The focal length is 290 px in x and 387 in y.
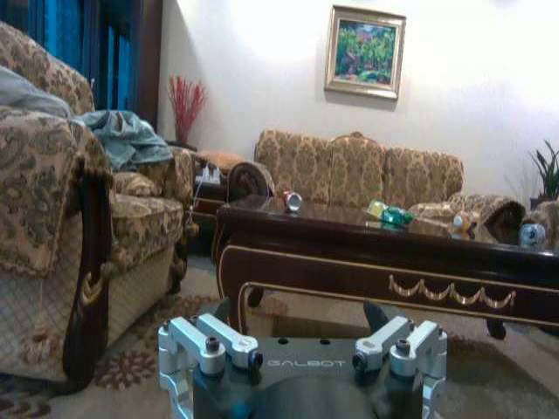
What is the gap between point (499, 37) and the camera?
9.851 ft

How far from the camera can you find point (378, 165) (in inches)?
111.20

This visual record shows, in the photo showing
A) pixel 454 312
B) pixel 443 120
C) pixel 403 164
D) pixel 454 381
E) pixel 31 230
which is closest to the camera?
pixel 31 230

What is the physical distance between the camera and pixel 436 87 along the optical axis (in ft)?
10.024

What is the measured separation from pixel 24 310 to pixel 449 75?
3.639 m

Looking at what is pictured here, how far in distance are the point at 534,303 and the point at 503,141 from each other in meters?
2.669

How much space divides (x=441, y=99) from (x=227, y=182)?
2.416 metres

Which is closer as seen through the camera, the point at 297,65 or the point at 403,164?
the point at 403,164

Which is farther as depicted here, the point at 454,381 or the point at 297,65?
the point at 297,65

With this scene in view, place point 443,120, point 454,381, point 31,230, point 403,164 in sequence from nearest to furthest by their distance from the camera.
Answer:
point 31,230 → point 454,381 → point 403,164 → point 443,120

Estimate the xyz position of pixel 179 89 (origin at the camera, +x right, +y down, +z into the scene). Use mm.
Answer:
(-1040, -921, 2870)

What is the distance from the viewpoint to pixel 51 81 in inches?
57.69

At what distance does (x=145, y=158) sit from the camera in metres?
1.568

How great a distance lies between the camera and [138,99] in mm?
2758

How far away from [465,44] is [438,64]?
312 millimetres

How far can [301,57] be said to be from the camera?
306.9 cm

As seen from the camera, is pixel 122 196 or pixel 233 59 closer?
pixel 122 196

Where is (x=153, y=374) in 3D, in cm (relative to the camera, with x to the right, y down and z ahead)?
(-50.0, 47.6, 109.4)

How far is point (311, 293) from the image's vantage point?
1.036m

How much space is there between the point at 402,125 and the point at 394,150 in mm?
390

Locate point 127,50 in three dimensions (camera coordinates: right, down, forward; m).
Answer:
(-1.504, -1.174, 2.758)

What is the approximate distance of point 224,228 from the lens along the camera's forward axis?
1.009m

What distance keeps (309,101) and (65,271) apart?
2618 mm
